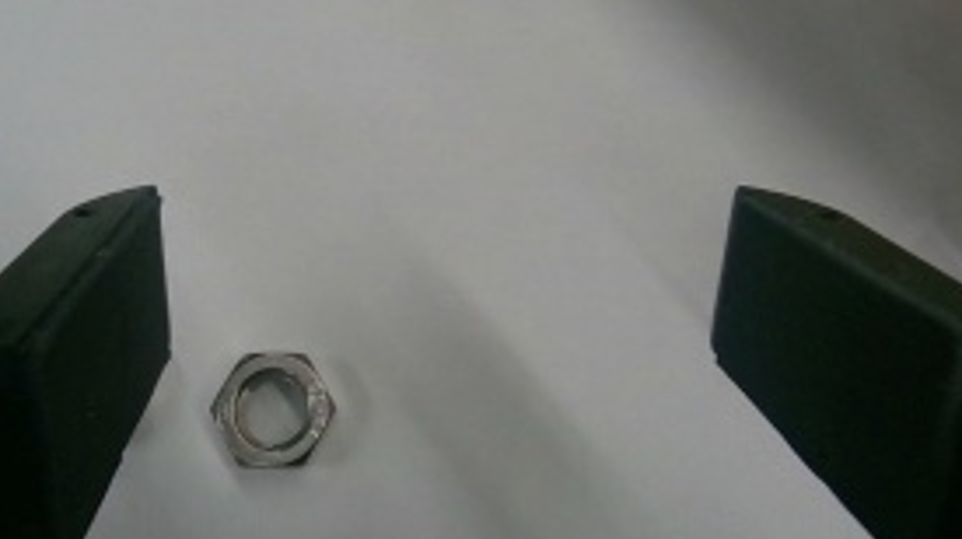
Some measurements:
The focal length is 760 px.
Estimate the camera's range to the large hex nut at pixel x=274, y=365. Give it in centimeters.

It's about 14.3 centimeters away.

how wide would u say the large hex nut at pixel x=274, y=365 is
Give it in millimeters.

Just about 23 millimeters.

